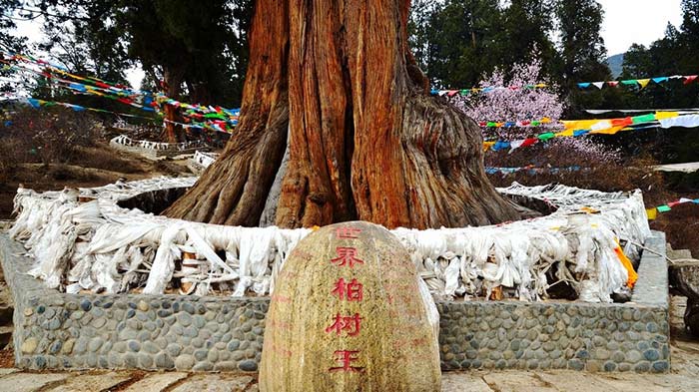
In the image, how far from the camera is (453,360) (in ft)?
9.52

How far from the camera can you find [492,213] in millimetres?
4684

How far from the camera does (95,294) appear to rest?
2.97 meters

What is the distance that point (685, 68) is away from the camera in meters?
18.5

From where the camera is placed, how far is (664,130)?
19.2 metres

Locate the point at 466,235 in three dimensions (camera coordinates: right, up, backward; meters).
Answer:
(0.79, -0.27, -3.23)

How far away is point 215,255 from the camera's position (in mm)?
3150

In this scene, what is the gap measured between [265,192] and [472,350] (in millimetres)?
2733

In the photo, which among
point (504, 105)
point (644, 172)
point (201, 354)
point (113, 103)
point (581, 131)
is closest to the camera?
point (201, 354)

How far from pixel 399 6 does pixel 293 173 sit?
2170 millimetres

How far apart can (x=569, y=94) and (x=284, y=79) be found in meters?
16.3

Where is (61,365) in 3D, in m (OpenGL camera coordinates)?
(-1.72, -1.01, -2.85)

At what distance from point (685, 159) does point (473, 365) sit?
1927cm

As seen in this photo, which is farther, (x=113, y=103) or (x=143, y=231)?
(x=113, y=103)

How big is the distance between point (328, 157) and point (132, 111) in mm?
32245

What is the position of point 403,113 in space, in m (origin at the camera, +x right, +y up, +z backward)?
(0.51, 0.77, -4.44)

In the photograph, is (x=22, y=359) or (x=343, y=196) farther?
(x=343, y=196)

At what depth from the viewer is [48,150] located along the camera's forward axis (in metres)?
13.2

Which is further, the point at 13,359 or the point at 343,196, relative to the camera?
the point at 343,196

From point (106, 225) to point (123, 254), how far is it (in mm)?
374

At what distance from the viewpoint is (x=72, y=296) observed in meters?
2.93

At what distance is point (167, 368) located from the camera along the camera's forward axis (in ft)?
9.37

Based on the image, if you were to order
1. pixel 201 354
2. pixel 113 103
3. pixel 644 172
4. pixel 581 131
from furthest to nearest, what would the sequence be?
pixel 113 103, pixel 644 172, pixel 581 131, pixel 201 354
